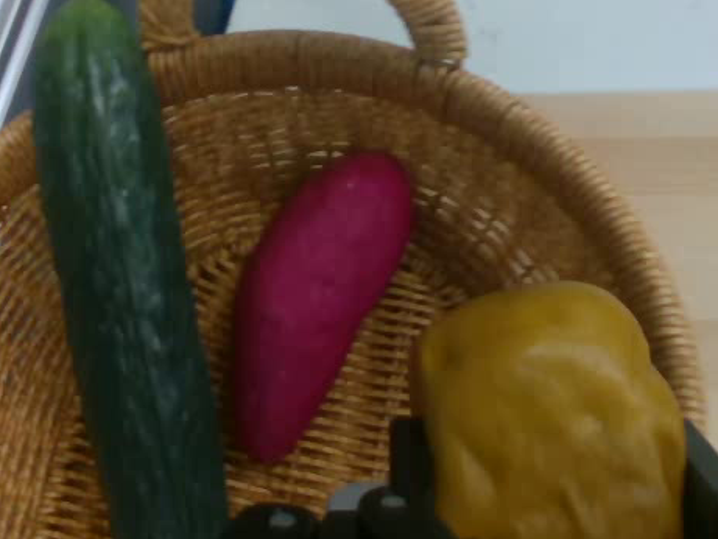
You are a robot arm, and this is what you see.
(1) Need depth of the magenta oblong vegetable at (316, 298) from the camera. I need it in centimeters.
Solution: 30.5 cm
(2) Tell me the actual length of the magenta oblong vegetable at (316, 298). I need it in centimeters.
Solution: 10.3 cm
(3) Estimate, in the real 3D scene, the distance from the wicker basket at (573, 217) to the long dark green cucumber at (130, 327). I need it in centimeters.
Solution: 13.6 cm
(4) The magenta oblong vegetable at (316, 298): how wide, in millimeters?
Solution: 44 mm
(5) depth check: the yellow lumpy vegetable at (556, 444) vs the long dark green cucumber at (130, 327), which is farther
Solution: the long dark green cucumber
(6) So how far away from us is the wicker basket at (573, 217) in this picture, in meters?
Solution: 0.284 m
